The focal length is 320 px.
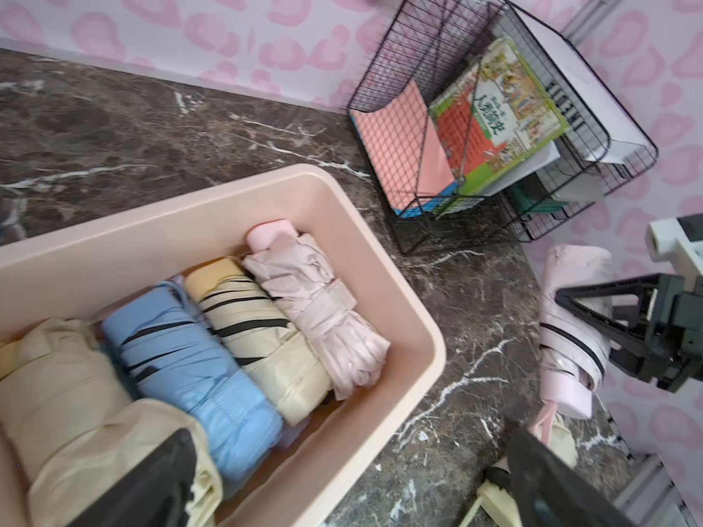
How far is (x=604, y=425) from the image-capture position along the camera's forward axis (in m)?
0.579

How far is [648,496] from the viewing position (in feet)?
1.794

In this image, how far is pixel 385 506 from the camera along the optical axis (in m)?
0.343

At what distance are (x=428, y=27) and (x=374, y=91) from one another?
0.422 feet

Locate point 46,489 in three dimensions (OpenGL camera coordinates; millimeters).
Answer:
(-167, -116, -174)

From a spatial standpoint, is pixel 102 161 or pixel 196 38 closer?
pixel 102 161

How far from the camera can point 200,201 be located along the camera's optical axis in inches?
9.24

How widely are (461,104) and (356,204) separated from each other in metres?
0.254

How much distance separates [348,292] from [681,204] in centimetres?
62.6

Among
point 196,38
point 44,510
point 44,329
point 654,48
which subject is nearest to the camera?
point 44,510

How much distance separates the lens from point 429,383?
258 millimetres

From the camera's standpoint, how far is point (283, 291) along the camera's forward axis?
29.3 cm

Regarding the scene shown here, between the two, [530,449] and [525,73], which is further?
[525,73]

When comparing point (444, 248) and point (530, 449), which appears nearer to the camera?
point (530, 449)

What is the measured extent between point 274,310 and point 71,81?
375 mm

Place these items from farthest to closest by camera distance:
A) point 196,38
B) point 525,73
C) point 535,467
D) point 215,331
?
point 525,73 > point 196,38 > point 215,331 > point 535,467

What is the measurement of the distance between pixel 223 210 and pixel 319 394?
0.537 ft

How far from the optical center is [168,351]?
0.800 ft

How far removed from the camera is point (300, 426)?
0.965 ft

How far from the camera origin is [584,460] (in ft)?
1.687

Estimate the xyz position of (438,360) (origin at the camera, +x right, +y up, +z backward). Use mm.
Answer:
(72, -76, -271)

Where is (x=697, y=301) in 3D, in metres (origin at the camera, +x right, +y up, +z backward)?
(0.267, -0.027, -0.249)

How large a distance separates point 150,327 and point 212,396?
0.071 m
